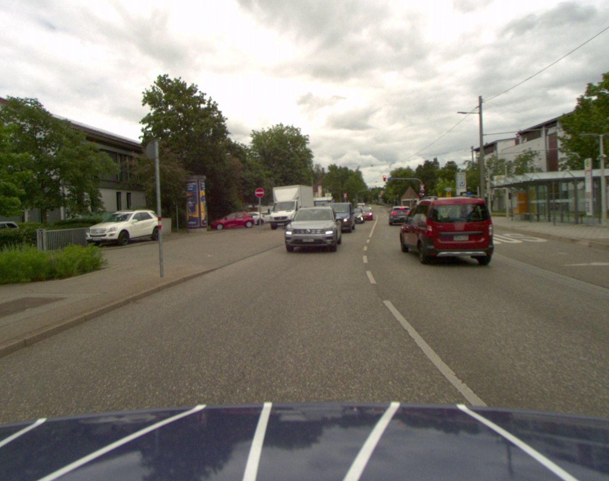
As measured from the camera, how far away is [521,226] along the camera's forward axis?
20.3 meters

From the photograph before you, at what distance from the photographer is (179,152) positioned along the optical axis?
28414 millimetres

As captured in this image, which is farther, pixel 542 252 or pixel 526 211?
pixel 526 211

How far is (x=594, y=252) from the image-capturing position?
473 inches

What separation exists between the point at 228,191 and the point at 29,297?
29.8 meters

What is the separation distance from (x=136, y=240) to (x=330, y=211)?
409 inches

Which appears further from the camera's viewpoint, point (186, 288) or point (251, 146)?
point (251, 146)

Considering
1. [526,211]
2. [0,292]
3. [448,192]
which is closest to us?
[0,292]

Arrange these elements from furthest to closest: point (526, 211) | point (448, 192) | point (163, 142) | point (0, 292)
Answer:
point (448, 192), point (163, 142), point (526, 211), point (0, 292)

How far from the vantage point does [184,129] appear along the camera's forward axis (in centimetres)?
3228

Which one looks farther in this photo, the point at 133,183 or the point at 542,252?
the point at 133,183

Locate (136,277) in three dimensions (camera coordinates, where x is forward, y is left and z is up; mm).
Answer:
(9206, 4279, -934)

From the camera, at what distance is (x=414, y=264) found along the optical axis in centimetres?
1101

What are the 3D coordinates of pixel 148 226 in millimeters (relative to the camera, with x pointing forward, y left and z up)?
(19830, 8585, 753)

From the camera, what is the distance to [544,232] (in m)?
17.0

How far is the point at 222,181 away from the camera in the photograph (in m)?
34.7

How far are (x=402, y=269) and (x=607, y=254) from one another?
6097 mm

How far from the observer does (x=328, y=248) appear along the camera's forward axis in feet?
49.3

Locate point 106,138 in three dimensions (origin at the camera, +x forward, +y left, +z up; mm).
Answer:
(26497, 14983, 7663)

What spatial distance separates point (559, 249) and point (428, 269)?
5947mm

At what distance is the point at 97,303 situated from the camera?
641cm

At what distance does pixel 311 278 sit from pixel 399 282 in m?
1.92

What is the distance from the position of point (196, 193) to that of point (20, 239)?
12178 millimetres
